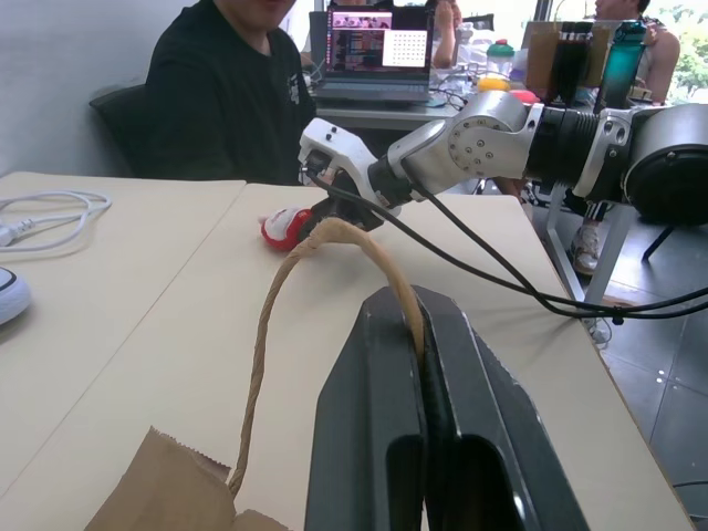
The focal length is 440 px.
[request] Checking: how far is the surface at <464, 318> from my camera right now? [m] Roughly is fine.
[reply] Around 0.08 m.
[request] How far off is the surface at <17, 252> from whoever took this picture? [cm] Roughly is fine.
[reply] Around 50 cm.
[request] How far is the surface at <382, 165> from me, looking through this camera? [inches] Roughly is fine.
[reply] Around 17 in.
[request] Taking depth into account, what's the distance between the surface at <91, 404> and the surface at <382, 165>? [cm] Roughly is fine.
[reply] Around 32 cm.
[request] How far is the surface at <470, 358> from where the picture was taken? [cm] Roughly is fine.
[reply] Around 7 cm.
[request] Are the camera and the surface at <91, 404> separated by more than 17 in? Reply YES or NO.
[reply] NO.
